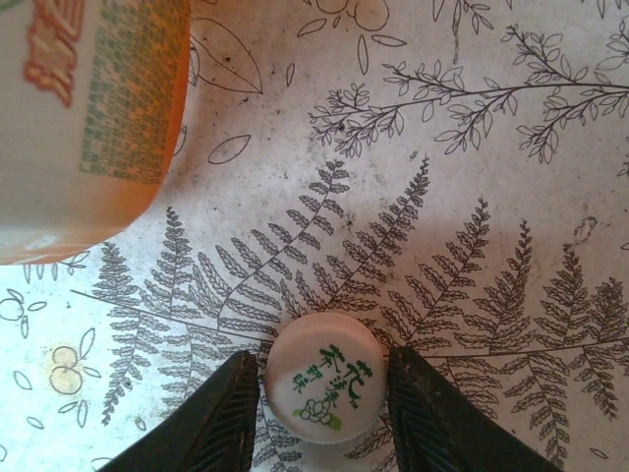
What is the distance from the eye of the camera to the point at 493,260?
0.099 meters

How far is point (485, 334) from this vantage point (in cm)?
10.0

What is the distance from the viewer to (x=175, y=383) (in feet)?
0.335

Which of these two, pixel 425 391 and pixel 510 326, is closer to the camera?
pixel 425 391

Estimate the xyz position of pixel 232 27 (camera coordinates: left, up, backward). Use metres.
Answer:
(0.021, 0.054, -0.097)

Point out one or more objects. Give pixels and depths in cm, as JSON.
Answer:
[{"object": "whitish bottle cap", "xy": [324, 378], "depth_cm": 9.0}]

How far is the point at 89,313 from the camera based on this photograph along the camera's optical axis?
0.101 meters

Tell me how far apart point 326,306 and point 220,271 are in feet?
0.096

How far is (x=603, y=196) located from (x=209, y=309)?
0.349ft

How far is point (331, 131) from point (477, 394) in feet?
0.259

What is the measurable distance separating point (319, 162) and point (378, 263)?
3.0 centimetres

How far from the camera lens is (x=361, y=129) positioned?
3.84 inches

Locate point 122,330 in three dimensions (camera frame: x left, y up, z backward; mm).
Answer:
(52, -24, -102)

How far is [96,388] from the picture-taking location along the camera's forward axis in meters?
0.103

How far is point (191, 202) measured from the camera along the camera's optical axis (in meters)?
0.099

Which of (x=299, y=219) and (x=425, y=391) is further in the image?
(x=299, y=219)

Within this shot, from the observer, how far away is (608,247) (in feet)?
0.322
